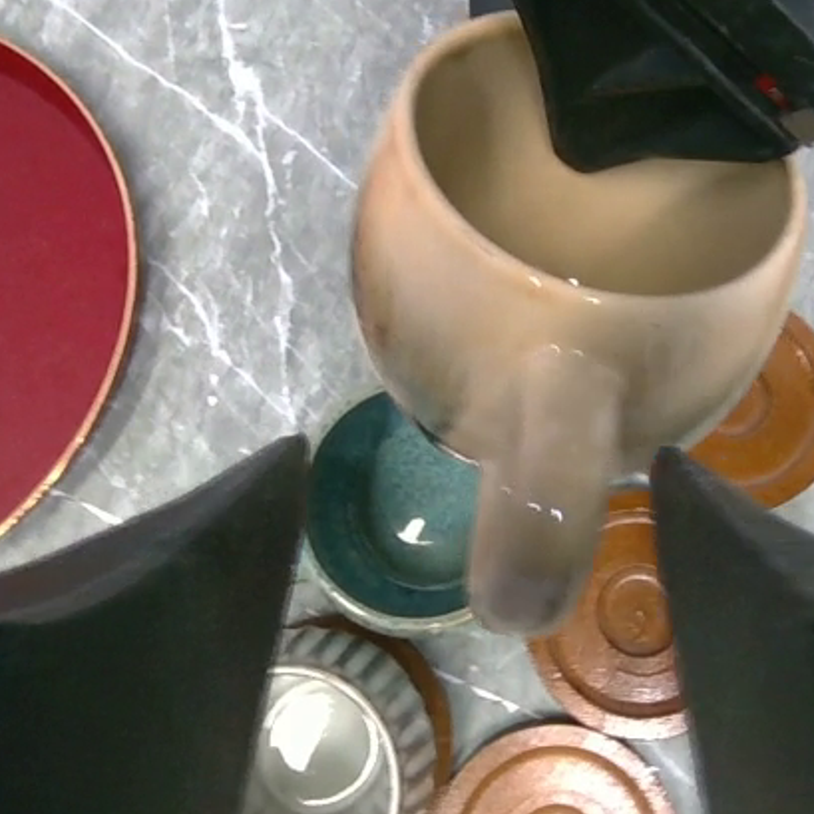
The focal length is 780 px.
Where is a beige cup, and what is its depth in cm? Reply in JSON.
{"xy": [568, 323], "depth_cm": 13.9}
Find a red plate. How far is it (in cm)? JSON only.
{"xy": [6, 253], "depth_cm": 38.5}
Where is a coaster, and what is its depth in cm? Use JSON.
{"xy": [773, 448], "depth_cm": 37.4}
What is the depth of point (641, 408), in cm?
15.1
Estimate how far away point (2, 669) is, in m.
0.06
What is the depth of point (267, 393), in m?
0.38
